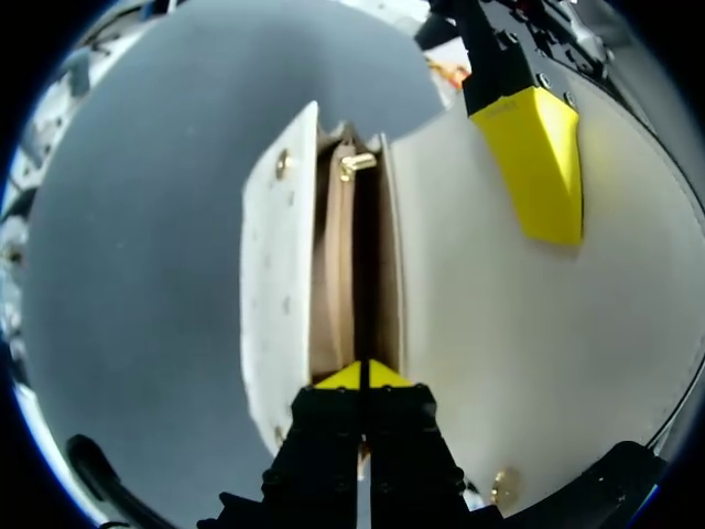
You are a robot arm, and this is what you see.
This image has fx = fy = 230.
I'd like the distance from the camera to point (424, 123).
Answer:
37.4 cm or so.
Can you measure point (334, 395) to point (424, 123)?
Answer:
It comes to 46.6 cm.
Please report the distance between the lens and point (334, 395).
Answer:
Around 7.3 cm.
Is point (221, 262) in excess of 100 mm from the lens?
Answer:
Yep
